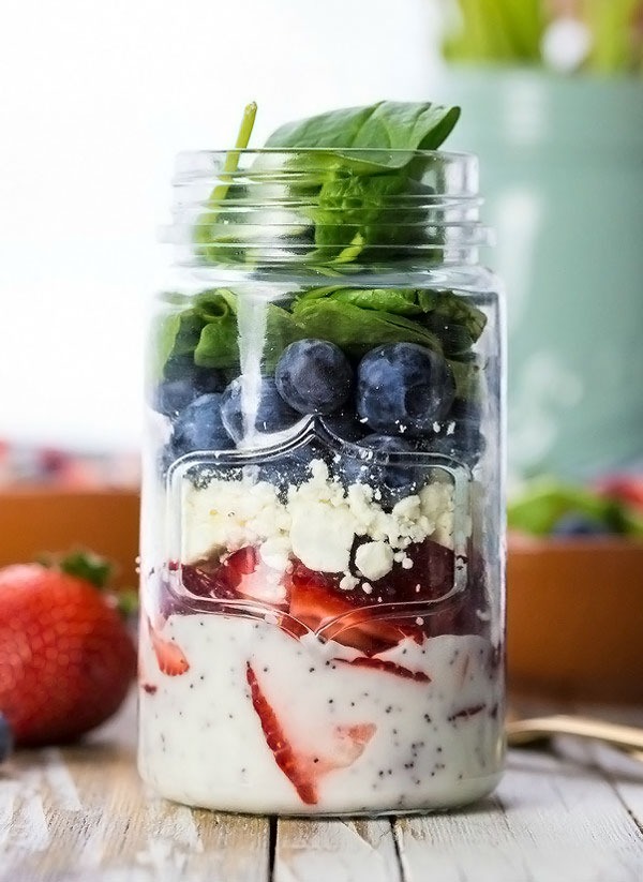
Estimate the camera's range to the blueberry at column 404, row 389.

46.3 cm

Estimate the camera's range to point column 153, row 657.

49.3 cm

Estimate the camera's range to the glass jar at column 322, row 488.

46.7 cm

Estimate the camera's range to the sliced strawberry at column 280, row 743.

47.3 cm

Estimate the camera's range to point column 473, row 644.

48.5 cm

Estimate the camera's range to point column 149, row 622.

49.5 cm

